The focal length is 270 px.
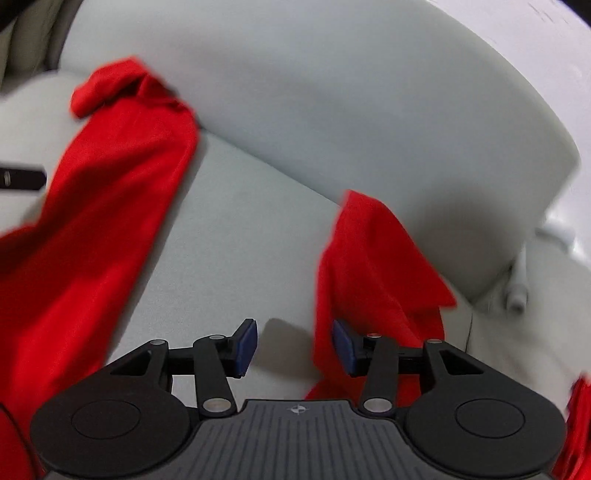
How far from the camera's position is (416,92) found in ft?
0.650

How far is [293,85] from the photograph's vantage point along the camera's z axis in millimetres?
226

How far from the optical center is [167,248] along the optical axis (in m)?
0.181

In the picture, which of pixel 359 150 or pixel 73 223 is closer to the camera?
pixel 73 223

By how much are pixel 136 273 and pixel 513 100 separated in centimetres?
34.6

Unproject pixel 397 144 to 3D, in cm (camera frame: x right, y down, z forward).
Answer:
(9.0, -10.2, 23.3)

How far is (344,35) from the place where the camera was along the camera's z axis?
18.7 cm

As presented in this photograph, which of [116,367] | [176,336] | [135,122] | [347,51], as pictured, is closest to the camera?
[116,367]

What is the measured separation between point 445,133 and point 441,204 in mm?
74

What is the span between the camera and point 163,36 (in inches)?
8.62

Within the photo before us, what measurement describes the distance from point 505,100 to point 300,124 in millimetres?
202

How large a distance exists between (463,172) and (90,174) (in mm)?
342

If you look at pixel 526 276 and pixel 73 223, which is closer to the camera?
pixel 73 223

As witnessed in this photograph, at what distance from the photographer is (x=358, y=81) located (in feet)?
0.682

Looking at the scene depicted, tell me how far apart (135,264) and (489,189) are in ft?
1.033

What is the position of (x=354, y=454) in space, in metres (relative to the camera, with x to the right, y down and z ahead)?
(0.010, 0.037, 0.041)

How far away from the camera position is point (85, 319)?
0.139 m

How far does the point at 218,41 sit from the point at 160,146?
0.126m

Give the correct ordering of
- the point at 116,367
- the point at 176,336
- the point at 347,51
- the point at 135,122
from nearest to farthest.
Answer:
the point at 116,367, the point at 176,336, the point at 347,51, the point at 135,122

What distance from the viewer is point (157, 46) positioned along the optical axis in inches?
8.96

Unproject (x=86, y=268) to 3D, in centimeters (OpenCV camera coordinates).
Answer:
(-15.5, 1.0, 15.8)

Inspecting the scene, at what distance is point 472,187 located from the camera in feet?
0.752

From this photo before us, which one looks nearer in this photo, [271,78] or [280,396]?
[280,396]
